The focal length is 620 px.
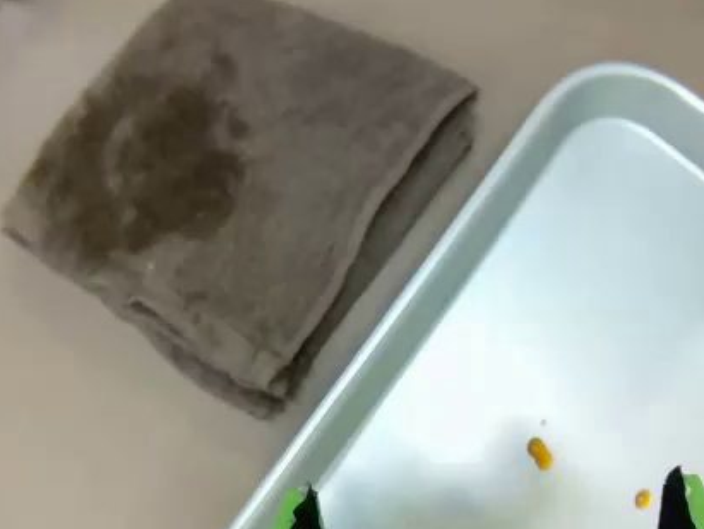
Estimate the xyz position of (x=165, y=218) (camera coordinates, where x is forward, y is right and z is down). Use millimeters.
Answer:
(250, -77, -20)

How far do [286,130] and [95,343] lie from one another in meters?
0.122

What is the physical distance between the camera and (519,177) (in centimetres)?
24.9

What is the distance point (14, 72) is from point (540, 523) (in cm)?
33.4

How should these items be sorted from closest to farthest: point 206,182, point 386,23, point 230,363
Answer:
point 230,363 → point 206,182 → point 386,23

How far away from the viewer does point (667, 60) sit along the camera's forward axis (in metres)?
0.275

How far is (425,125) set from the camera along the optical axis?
0.245m

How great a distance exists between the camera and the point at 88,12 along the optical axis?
29.6cm

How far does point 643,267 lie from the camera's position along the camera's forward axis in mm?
250

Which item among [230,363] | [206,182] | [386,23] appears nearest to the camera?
[230,363]

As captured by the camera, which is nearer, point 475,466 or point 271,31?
point 475,466

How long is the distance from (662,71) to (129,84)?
0.255 metres

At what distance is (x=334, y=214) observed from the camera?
244mm

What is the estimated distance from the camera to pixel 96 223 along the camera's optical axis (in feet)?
0.819

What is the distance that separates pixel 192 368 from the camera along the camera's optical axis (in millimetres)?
247

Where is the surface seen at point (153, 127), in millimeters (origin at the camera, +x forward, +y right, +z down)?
(263, -87, -61)

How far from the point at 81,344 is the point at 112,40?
0.154 m

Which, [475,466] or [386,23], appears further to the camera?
[386,23]

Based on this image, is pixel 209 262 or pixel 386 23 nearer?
pixel 209 262

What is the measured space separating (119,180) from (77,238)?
0.100 ft

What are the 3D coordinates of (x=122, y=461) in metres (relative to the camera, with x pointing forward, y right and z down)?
(0.239, -0.096, 0.081)

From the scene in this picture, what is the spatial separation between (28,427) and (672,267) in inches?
11.49

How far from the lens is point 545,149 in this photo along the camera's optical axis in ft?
0.837
